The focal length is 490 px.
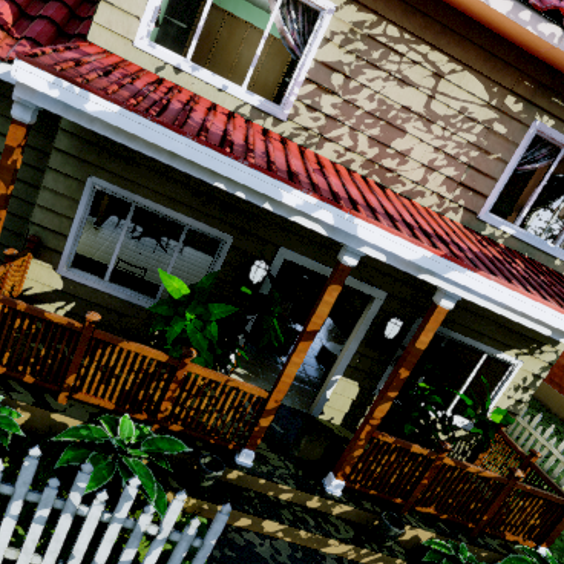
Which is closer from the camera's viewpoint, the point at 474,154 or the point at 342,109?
the point at 342,109

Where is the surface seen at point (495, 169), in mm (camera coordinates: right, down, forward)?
(2850, -1491, 6983)

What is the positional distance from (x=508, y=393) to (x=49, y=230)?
24.1ft

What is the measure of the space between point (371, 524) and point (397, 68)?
18.6 feet

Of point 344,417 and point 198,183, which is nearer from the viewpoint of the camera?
point 198,183

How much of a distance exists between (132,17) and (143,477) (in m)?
5.08

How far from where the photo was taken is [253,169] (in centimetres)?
448

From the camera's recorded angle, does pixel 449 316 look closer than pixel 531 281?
No

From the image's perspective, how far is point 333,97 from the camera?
20.9 ft

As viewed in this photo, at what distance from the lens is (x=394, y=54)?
6.36 metres

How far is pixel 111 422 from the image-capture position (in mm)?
4959

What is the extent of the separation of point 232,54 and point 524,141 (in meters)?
6.02

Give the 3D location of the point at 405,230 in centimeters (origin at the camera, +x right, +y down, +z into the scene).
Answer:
(123, -50, 516)

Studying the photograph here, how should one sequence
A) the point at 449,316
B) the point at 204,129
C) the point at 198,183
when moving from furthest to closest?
the point at 449,316 > the point at 198,183 > the point at 204,129

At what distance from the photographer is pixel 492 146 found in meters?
6.89

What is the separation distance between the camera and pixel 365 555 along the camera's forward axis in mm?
5559

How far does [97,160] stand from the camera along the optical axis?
611cm

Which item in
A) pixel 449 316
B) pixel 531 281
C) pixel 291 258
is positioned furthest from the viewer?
pixel 449 316

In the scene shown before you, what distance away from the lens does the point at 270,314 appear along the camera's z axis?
5651 millimetres

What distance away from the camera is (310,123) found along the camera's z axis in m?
6.42

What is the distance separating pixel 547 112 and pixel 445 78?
1.51m

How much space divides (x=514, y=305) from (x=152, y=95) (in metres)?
4.28

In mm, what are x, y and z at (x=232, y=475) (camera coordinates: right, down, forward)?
(-586, 2230, 5445)
